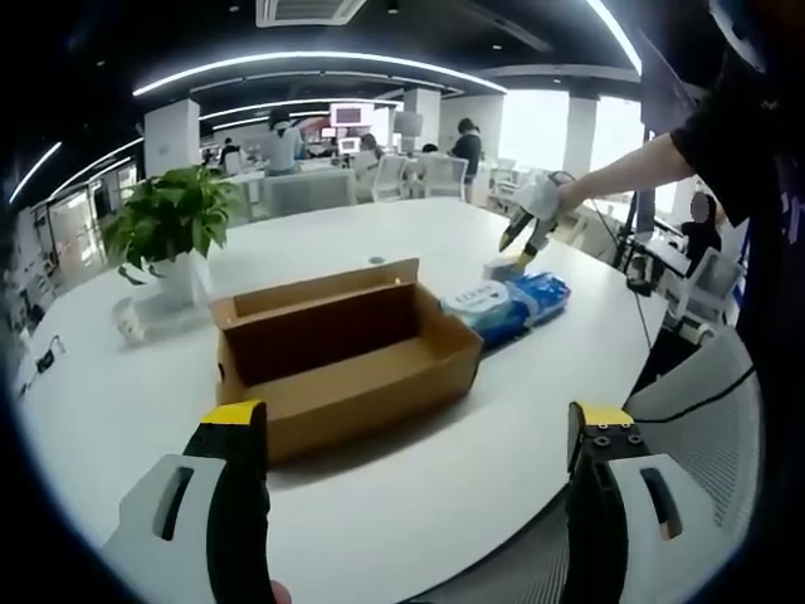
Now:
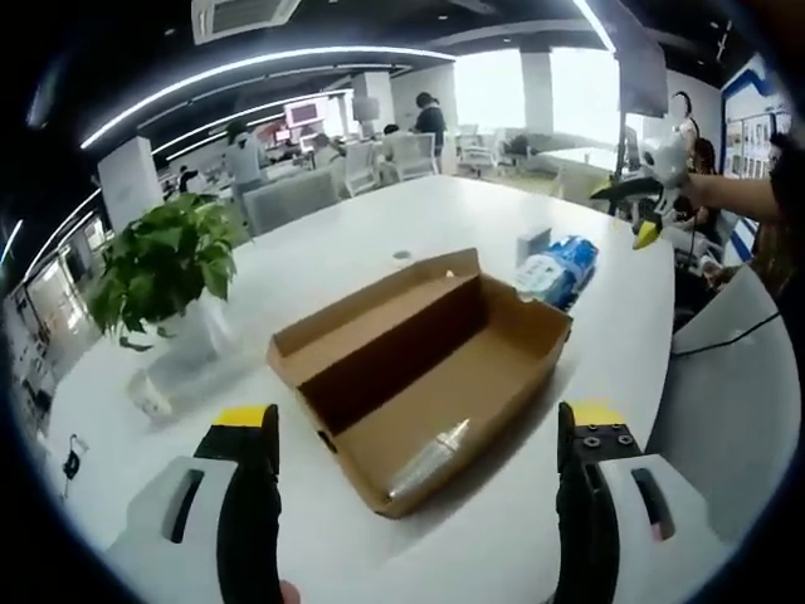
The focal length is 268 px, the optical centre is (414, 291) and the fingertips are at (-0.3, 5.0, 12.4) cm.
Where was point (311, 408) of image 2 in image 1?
[226, 349]
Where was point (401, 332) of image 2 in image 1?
[323, 314]
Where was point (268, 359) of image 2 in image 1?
[212, 306]
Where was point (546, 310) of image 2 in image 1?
[460, 327]
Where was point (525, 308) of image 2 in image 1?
[445, 323]
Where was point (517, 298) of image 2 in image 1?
[440, 311]
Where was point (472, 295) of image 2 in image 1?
[404, 301]
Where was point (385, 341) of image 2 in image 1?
[307, 317]
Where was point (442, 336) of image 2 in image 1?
[365, 330]
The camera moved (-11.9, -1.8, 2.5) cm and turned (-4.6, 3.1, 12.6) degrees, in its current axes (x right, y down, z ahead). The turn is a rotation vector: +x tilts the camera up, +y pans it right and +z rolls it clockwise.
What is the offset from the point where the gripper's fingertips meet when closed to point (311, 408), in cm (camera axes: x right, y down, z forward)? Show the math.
Same point in image 1: (226, 349)
Lens distortion: too large to triangulate
Estimated depth ~ 23.7 cm
Right of the camera ~ -10.4 cm
Down from the camera ~ 11.7 cm
Offset = (right, down, depth) - fingertips = (-10.4, 11.7, 23.7) - (-0.3, 5.0, 12.4) = (-10.1, 6.7, 11.3) cm
Between the fingers? no
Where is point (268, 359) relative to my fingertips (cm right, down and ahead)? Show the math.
Same point in image 1: (212, 306)
Lens distortion: too large to triangulate
Estimated depth ~ 24.6 cm
Right of the camera ~ -15.4 cm
Down from the camera ~ 7.1 cm
Offset = (right, down, depth) - fingertips = (-15.4, 7.1, 24.6) - (-0.3, 5.0, 12.4) = (-15.1, 2.1, 12.2) cm
Between the fingers? no
